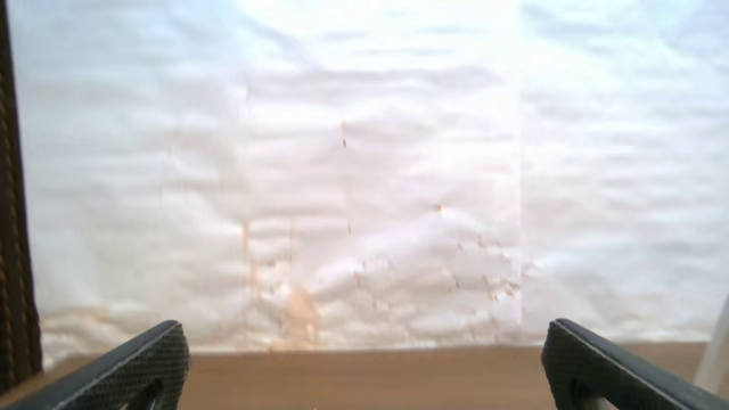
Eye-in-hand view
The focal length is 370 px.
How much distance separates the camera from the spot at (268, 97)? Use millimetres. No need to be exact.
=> Around 614 millimetres.
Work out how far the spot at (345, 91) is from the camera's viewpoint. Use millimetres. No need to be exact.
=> Around 614 millimetres.
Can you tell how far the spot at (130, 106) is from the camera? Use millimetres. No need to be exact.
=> Around 614 millimetres.
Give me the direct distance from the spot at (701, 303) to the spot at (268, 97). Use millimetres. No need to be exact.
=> Around 828 millimetres.
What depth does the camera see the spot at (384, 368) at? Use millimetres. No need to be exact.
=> Around 587 millimetres.
